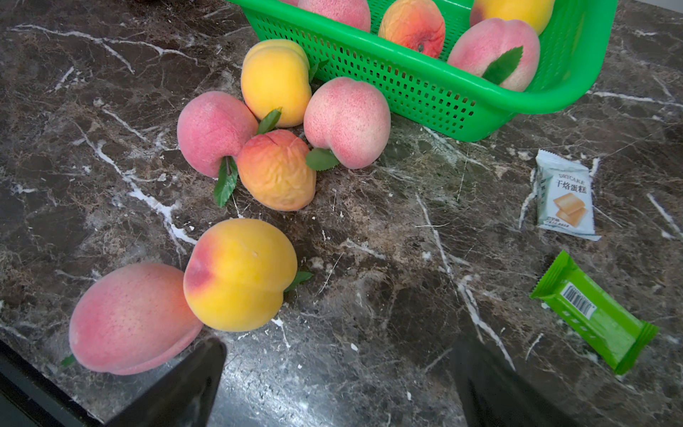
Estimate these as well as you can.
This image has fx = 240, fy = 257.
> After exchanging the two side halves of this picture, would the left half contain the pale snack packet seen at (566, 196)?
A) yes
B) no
A
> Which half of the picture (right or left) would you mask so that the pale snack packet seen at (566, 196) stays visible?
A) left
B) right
A
